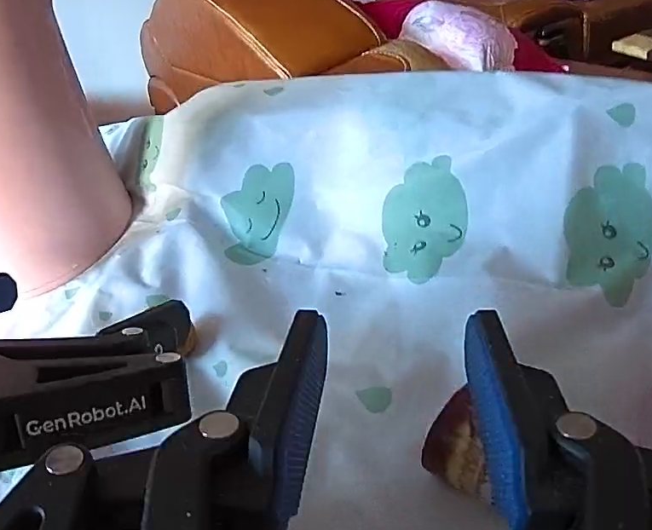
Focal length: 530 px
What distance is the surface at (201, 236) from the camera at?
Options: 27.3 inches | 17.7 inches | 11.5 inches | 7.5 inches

11.5 inches

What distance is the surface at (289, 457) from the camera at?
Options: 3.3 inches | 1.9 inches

3.3 inches

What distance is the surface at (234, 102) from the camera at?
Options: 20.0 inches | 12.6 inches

12.6 inches

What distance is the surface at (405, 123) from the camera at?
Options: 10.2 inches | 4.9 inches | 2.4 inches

10.2 inches

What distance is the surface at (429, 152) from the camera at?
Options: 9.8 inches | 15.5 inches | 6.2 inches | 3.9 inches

9.8 inches

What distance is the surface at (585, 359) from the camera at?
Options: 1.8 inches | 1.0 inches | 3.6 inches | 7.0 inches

7.0 inches

